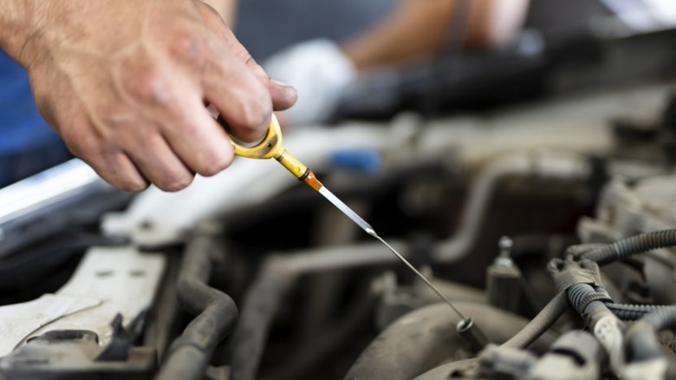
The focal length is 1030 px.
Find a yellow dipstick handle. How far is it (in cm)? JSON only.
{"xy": [278, 154], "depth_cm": 54.2}
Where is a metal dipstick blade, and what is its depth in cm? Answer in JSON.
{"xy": [347, 210], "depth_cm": 58.7}
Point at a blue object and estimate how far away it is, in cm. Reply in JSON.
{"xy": [357, 160], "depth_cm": 90.5}
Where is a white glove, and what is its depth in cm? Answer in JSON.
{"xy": [312, 78], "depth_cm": 104.1}
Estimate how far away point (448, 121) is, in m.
1.052
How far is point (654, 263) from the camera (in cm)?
58.8
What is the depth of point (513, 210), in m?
0.902
